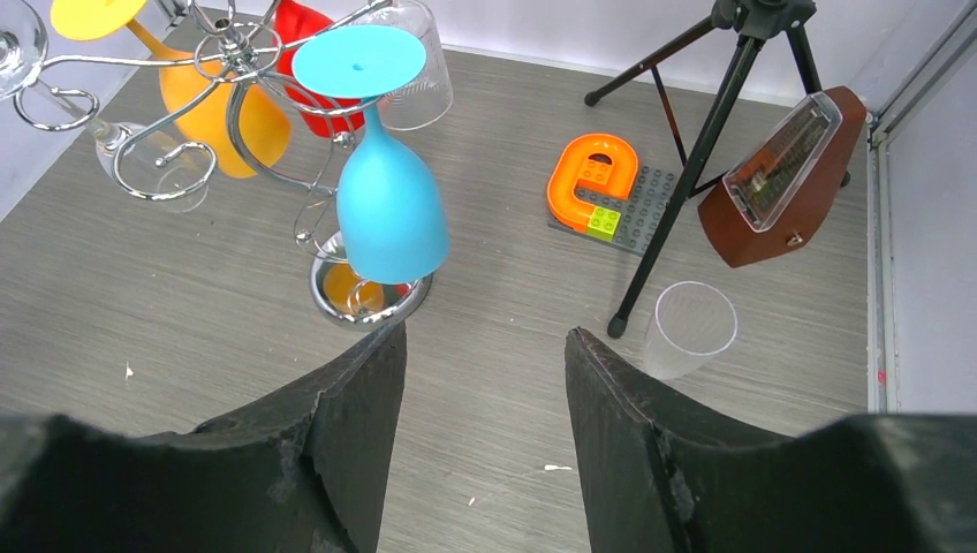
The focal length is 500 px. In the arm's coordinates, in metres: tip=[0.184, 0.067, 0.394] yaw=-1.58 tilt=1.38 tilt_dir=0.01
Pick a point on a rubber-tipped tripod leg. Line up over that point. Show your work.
Rubber-tipped tripod leg: at (748, 48)
Going straight down, the gripper lands at: (519, 482)
Gap right in the image: about 0.197 m
Gap up in the image: about 0.294 m
Image right, in the arm's axes = (cos(yaw), sin(yaw)) = (cos(-1.58), sin(-1.58)) = (-0.009, -1.000)
Image up, in the arm's axes = (-sin(yaw), cos(yaw)) = (1.000, -0.009)
Move = gap right * image right + gap up * image up = 0.197 * (-0.009, -1.000) + 0.294 * (1.000, -0.009) = (0.292, -0.200) m
Target = tip + move = (0.184, 0.067) + (0.292, -0.200) = (0.476, -0.133) m
Distance to move = sqrt(0.292^2 + (-0.200)^2) = 0.354 m
Lined up before the move (within 0.02 m)? 0.354 >= 0.02, so no
